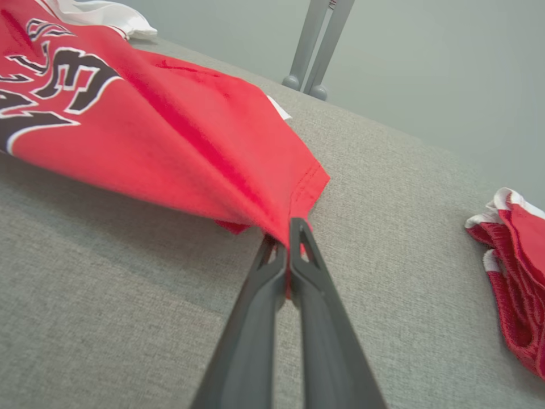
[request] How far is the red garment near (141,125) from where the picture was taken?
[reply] Approximately 5.4 inches.
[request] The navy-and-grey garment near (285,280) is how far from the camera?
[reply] No navy-and-grey garment visible.
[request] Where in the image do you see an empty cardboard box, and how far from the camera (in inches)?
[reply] Empty cardboard box not found.
